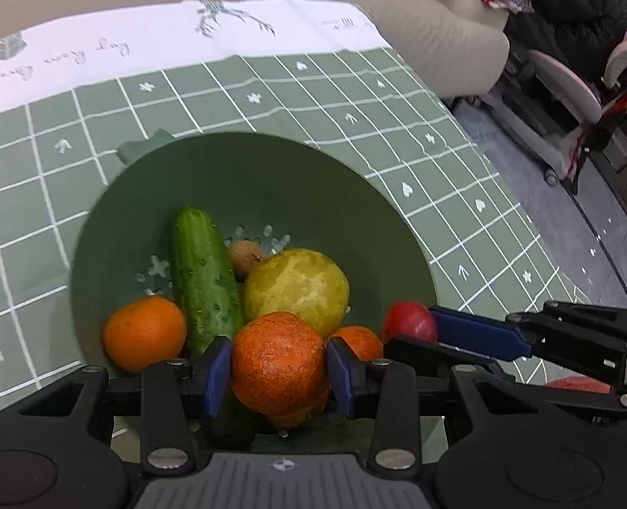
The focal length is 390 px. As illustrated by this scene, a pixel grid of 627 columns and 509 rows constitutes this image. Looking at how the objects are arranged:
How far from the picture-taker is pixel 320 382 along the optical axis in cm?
13.9

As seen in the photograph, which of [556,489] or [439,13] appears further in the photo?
[439,13]

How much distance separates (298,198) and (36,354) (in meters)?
0.204

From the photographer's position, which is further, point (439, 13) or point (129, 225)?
point (439, 13)

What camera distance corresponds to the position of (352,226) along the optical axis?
25.9 cm

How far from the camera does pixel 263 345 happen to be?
0.455 ft

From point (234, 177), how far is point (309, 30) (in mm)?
358

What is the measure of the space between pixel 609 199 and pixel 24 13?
2.484 metres

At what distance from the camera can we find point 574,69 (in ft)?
3.669

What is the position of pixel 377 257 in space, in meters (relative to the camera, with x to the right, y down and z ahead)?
(0.042, 0.002, 0.255)

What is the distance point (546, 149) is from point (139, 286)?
5.356 ft

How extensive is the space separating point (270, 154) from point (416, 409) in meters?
0.194

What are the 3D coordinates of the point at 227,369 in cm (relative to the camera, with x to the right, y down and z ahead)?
(-2.9, 4.0, 12.6)

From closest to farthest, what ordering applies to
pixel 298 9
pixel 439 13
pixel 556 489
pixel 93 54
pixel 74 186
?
pixel 556 489 → pixel 74 186 → pixel 93 54 → pixel 298 9 → pixel 439 13

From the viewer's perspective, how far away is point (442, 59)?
86.7 cm

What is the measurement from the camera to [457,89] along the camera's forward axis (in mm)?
1044

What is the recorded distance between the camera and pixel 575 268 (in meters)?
1.212

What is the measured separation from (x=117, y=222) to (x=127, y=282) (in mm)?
42

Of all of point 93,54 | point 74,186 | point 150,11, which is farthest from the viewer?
point 150,11

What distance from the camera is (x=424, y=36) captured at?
77.2 cm

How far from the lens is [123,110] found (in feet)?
0.982

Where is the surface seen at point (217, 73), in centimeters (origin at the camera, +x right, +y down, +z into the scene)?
(-9.9, -19.1, 36.5)

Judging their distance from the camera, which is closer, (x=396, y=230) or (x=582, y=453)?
(x=582, y=453)
